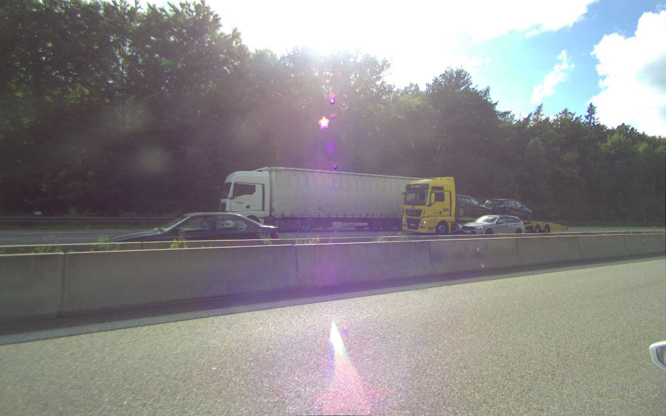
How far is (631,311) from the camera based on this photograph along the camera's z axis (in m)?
5.29

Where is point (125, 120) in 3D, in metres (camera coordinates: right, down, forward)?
(-22.18, -9.06, 35.95)

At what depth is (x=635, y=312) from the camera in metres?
5.36

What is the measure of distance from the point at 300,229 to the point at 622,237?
13.6m

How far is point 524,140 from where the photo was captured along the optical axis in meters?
68.3

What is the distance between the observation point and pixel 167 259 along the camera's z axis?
17.6 ft

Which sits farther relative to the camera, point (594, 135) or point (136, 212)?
point (594, 135)

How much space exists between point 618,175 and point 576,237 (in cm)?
8312

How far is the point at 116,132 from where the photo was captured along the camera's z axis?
31652 millimetres

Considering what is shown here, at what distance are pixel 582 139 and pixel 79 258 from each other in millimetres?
92197

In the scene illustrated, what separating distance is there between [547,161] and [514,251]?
219ft

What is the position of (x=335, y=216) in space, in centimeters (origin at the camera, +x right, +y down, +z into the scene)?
(-3, 41, 2380)

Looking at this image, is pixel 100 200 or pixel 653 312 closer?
pixel 653 312

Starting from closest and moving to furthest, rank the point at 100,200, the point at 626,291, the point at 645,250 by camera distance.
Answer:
the point at 626,291, the point at 645,250, the point at 100,200

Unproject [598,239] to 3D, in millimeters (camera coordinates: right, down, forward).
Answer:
(9768, 1018, 12689)

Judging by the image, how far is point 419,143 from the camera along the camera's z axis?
51.6 m

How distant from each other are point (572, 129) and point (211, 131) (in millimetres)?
76025

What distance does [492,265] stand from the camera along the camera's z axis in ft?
30.3

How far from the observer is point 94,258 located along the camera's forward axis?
4.92 m

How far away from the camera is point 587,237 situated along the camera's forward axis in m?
12.2

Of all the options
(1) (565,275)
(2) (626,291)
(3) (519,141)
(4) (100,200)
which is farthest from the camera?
(3) (519,141)

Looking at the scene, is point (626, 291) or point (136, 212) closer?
point (626, 291)

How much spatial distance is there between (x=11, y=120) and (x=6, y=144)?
2516mm
